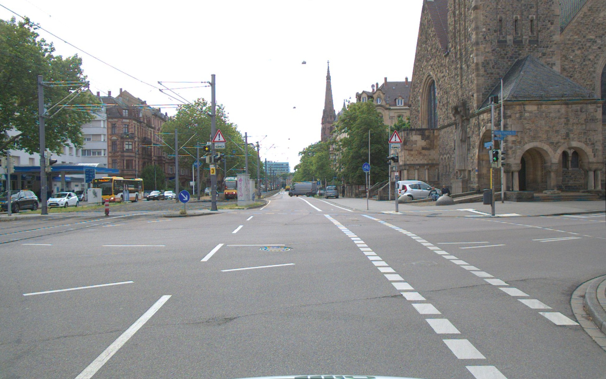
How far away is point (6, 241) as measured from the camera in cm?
1431

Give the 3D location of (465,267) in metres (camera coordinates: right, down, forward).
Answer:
(2.85, 1.40, 9.26)

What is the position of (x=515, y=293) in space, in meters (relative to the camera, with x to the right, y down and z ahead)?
(2.86, 1.41, 7.01)

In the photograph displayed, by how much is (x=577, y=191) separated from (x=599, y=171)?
26.4ft

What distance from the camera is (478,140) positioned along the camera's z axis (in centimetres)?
4140

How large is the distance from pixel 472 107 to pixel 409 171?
11.3 meters

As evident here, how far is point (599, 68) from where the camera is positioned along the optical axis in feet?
144

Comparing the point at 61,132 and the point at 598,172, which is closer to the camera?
the point at 598,172

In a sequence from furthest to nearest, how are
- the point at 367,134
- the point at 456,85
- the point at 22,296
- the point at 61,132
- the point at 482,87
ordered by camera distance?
1. the point at 367,134
2. the point at 61,132
3. the point at 456,85
4. the point at 482,87
5. the point at 22,296

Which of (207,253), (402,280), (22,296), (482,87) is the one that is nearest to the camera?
(22,296)

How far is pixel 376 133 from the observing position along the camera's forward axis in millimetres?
65910

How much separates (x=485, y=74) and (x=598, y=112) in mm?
8908

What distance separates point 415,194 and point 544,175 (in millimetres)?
10408

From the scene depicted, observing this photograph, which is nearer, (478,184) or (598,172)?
(598,172)

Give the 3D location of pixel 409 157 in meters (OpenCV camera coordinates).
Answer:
(10.35, -2.81, 51.78)

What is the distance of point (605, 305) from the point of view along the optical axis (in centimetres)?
594

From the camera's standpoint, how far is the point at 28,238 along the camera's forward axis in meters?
15.3

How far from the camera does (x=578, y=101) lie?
119 ft

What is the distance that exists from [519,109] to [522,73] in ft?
12.4

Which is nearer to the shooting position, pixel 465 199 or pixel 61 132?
pixel 465 199

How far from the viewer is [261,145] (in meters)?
70.6

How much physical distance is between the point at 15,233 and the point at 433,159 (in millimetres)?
41765

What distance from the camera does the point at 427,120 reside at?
58.2m
